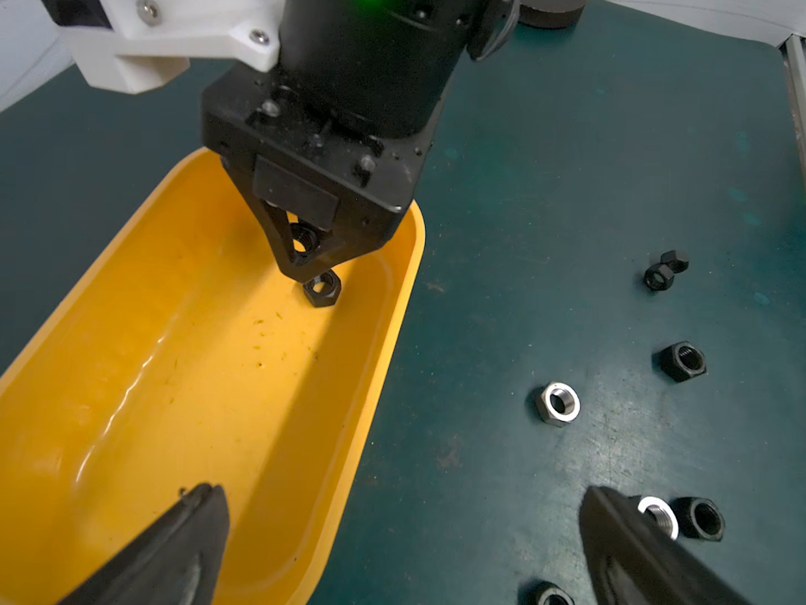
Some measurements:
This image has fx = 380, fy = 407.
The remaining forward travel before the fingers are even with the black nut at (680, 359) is 161 mm.
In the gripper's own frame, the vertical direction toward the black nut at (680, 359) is down.
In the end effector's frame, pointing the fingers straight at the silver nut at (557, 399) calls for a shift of 103 mm right and 86 mm down.
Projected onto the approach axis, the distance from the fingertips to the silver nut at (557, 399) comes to 134 mm.
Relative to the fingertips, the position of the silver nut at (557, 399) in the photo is higher.
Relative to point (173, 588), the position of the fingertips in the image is higher.
